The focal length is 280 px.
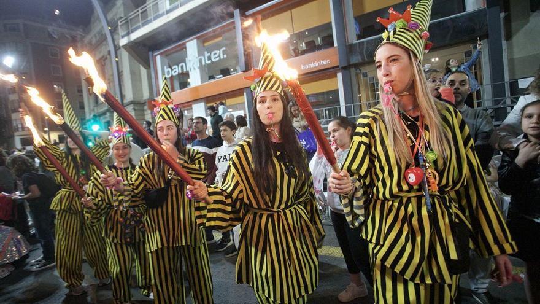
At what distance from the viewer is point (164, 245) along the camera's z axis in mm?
2918

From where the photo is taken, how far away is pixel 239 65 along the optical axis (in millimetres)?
16781

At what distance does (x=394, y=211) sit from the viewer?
1670 mm

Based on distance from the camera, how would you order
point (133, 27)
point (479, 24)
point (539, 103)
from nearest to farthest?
point (539, 103)
point (479, 24)
point (133, 27)

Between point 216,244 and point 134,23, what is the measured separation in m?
21.3

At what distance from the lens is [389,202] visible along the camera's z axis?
1704 mm

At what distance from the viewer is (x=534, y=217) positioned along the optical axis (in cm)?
205

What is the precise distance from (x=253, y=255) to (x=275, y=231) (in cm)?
26

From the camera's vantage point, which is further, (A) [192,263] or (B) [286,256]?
(A) [192,263]

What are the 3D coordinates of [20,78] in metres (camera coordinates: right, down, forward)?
(-2.96, -0.87, 3.35)

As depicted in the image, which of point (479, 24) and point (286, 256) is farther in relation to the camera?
point (479, 24)

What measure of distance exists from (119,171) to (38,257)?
4923 mm

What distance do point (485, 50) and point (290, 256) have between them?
39.4 feet

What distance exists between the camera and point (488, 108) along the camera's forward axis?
26.5 feet

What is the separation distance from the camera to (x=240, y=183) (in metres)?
2.22

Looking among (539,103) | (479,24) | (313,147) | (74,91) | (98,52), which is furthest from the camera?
(74,91)

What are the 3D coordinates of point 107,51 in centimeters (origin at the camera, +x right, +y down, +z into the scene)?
(-1457, -894, 2523)

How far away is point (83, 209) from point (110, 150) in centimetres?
216

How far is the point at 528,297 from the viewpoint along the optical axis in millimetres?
2279

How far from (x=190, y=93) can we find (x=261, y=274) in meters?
17.6

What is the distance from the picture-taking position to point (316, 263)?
7.68 feet

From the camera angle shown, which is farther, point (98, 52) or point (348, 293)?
point (98, 52)

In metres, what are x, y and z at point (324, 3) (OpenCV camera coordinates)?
(2.60, -7.03, 13.36)
